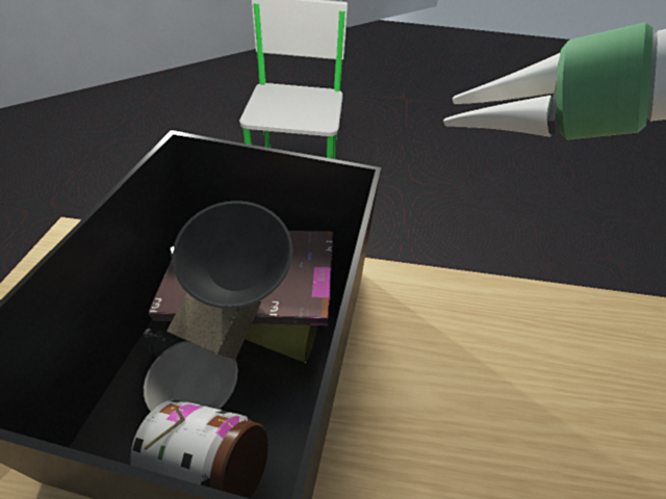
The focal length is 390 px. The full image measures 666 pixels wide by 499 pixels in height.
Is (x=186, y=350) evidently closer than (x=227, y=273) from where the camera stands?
No

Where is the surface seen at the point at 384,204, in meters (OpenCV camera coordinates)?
(0.278, -0.244, 2.095)

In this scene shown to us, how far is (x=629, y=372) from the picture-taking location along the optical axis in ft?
1.879

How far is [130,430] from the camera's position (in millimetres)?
477

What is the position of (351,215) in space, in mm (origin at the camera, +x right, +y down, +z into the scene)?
(27, -50, 578)

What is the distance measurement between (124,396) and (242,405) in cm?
15.5

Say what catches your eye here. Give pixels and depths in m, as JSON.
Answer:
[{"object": "jar", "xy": [203, 447], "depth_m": 0.353}, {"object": "ball", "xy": [161, 345], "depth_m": 0.518}, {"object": "bowl", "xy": [232, 255], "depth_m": 0.467}, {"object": "box", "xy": [213, 325], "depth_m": 0.441}]

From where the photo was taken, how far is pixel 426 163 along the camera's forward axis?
2.383 metres

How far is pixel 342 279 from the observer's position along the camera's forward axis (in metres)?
0.660

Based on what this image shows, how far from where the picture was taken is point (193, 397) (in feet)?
1.658

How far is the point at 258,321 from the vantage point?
48.9cm

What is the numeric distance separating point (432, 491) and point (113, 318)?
0.443 m

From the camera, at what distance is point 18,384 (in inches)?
14.67

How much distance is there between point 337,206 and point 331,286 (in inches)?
5.79

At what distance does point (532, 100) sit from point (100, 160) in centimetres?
243.4

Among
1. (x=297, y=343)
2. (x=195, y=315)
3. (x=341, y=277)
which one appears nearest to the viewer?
(x=195, y=315)

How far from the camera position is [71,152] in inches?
88.95
